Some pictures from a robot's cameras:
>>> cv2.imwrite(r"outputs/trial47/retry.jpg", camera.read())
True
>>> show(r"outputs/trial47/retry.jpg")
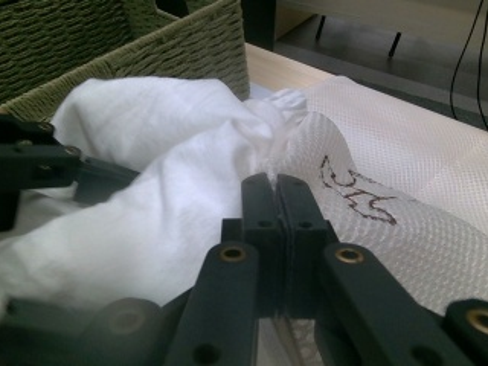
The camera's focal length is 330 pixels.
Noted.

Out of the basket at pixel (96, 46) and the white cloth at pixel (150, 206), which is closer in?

the white cloth

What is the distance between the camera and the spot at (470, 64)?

around 150.0 cm

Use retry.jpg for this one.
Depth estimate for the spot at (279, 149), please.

around 14.0 cm

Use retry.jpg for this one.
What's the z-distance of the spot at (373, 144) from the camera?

around 32.0 cm

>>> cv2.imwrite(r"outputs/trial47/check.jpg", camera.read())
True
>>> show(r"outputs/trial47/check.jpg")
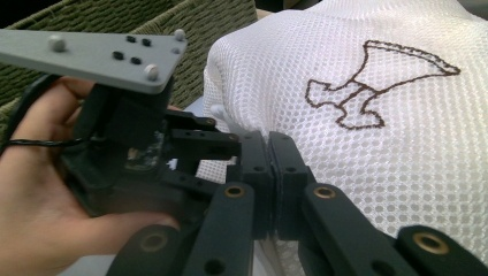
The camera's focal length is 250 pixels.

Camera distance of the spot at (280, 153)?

around 8.9 cm

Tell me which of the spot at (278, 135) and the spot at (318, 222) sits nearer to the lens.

the spot at (318, 222)

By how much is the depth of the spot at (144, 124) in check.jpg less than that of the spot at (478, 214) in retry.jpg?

13.9 cm

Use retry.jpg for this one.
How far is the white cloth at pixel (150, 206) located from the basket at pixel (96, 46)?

around 46.2 cm

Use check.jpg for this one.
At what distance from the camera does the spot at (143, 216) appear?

around 12.8 cm

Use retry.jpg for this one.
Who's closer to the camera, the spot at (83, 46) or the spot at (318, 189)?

the spot at (318, 189)

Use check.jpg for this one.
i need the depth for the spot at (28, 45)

around 9.0 cm

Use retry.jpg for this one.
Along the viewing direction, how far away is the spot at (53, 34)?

around 44.0 cm

